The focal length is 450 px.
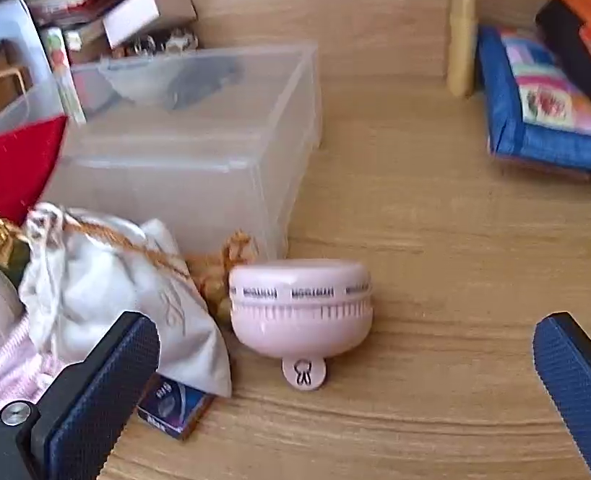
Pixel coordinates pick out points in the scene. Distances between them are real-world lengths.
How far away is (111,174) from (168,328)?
10.2 centimetres

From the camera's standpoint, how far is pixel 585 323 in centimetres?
19.6

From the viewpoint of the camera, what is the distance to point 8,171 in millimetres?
217

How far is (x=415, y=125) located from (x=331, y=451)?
0.900 ft

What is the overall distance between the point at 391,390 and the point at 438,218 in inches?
4.89

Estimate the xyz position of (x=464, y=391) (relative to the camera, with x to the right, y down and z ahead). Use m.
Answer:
(0.074, 0.071, 0.185)

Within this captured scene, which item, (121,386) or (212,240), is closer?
(121,386)

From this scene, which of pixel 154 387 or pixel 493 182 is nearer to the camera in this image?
pixel 154 387

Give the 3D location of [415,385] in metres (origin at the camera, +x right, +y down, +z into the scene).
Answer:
(0.053, 0.068, 0.191)

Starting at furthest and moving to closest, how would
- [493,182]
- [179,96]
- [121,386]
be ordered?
[179,96]
[493,182]
[121,386]

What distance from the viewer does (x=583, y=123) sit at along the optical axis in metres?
0.242

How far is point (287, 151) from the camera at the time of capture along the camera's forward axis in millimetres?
254

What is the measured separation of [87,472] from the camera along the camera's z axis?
6.9 cm

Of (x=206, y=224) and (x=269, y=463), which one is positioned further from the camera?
(x=206, y=224)

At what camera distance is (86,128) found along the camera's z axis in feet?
1.350

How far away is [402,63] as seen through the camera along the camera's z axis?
42.6 centimetres

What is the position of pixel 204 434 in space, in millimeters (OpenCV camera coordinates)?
(-42, 88, 185)

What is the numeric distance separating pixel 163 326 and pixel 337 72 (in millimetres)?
361

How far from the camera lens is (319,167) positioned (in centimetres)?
32.7

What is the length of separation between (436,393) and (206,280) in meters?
0.132

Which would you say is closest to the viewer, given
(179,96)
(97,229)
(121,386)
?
(121,386)

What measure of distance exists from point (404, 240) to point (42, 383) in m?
0.216

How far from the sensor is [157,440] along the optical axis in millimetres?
184
